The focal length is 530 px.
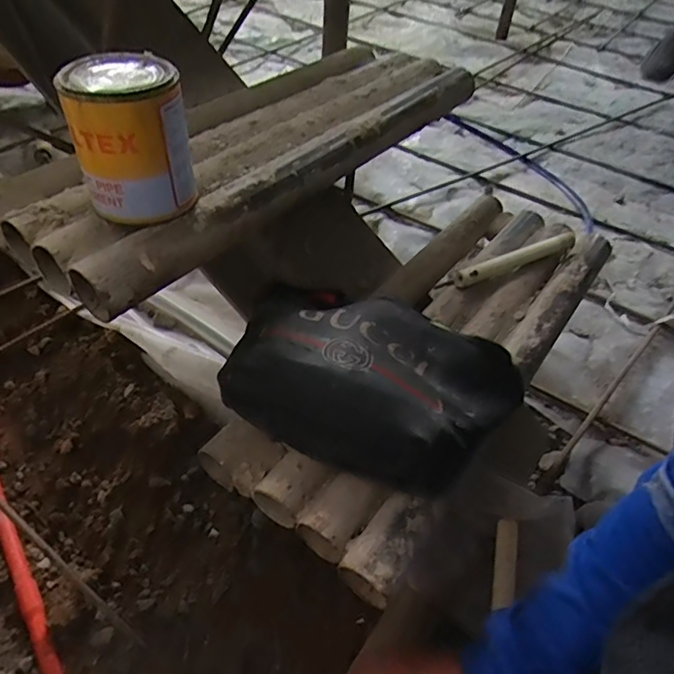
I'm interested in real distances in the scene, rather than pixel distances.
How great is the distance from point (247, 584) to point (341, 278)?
1.295ft

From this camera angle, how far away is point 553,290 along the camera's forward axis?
637 mm

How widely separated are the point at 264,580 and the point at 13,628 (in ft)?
1.023

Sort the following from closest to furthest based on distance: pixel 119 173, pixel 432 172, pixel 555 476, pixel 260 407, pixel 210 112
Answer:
pixel 119 173, pixel 260 407, pixel 210 112, pixel 555 476, pixel 432 172

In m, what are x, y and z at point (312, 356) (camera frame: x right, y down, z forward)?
(-0.021, 0.016, 0.446)

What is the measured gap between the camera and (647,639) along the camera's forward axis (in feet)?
0.766

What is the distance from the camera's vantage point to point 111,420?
0.789 meters

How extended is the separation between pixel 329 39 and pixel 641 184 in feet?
2.650

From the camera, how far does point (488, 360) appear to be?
0.481 m

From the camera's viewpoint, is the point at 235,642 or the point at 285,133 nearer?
the point at 285,133

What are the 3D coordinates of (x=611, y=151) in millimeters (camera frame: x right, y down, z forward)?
(682, -462, 1318)

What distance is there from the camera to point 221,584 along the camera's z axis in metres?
0.648

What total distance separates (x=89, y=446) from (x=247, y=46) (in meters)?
1.629

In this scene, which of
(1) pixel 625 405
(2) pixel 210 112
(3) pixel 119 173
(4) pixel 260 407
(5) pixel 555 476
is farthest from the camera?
(1) pixel 625 405

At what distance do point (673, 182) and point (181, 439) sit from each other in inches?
48.23

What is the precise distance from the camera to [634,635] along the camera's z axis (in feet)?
0.778

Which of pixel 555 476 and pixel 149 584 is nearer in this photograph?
pixel 149 584

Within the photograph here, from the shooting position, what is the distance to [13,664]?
0.618 metres

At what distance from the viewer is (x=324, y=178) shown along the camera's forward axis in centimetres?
53.8

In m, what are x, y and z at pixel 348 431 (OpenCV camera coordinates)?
(0.009, 0.076, 0.424)

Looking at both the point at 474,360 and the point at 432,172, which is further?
the point at 432,172

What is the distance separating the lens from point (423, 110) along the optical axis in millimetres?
638

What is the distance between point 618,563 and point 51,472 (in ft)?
2.475
